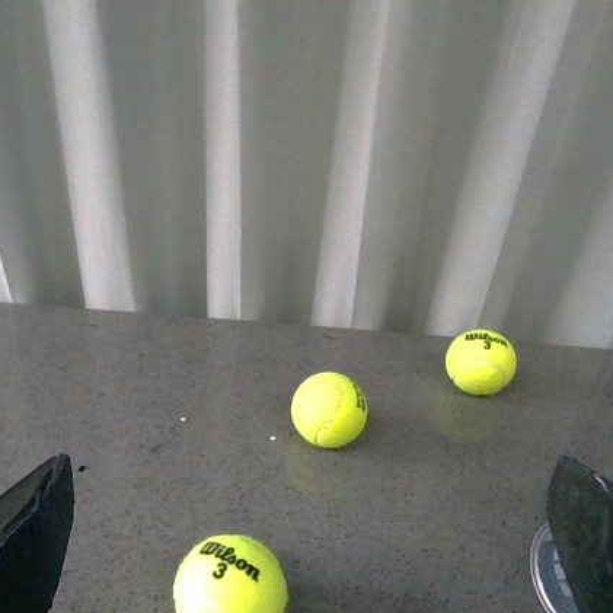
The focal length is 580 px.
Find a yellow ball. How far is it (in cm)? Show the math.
Location: (229, 588)
Endpoints: (176, 612), (282, 574)
Span in pixels = sqrt((282 - 176)^2 + (612 - 574)^2) = 113 px
Real span ≈ 6.4 cm
Depth = focal length * real span / span in pixels = 580 * 6.4 / 113 = 32.8 cm
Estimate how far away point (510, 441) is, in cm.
54.4
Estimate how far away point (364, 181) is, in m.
0.619
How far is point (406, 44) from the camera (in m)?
0.548
